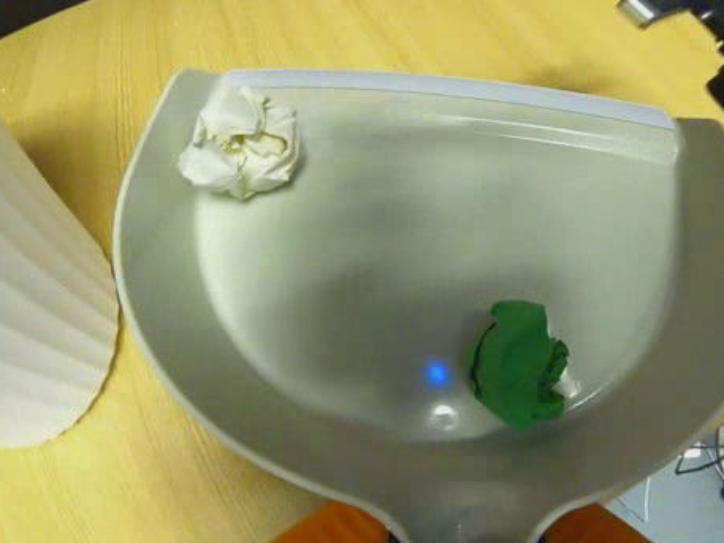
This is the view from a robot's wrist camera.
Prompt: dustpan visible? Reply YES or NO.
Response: YES.

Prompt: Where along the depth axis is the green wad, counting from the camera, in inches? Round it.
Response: Somewhere near 5 inches.

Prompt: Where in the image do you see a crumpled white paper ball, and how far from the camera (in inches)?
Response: column 241, row 143, 6 inches

